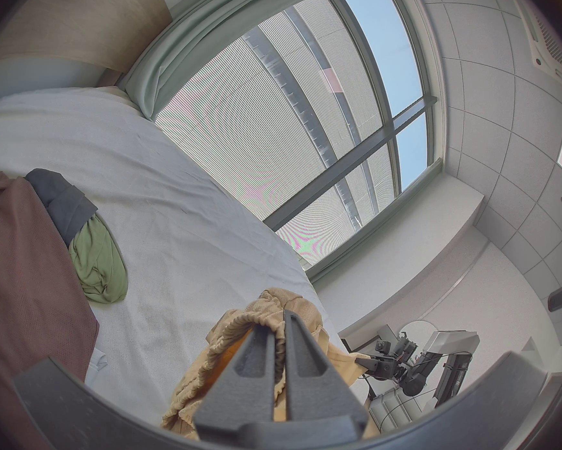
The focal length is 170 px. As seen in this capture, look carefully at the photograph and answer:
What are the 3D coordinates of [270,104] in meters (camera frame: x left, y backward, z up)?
(0.072, -1.010, 0.842)

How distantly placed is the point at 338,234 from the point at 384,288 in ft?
2.92

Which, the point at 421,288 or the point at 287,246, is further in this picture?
the point at 421,288

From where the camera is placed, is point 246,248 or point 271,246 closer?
point 246,248

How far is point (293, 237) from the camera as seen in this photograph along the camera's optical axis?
1.79 metres

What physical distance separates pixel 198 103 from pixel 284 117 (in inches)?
24.04

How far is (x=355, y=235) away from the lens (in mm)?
2065

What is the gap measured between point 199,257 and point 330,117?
143.5 centimetres

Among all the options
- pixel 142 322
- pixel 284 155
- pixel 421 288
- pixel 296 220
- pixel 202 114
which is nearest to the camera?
pixel 142 322

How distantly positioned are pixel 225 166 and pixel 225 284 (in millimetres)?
964

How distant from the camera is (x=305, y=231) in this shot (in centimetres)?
180.3

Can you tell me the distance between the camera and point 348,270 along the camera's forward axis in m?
2.09

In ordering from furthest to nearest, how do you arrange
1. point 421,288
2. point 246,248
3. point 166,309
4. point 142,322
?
point 421,288 > point 246,248 > point 166,309 > point 142,322

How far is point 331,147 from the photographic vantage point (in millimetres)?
1438

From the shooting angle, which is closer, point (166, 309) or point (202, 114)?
point (166, 309)

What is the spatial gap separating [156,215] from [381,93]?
76.37 inches

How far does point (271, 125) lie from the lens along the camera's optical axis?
3.665ft

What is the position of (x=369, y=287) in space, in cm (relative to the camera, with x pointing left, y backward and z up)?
(-109.8, -186.1, -77.0)

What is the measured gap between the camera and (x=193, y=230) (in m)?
0.51

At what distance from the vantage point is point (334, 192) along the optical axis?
64.50 inches

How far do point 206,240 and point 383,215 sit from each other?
2.21 metres

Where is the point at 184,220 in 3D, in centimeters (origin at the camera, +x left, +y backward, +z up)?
(31.5, -50.0, 1.4)

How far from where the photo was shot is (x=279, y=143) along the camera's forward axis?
1233 millimetres
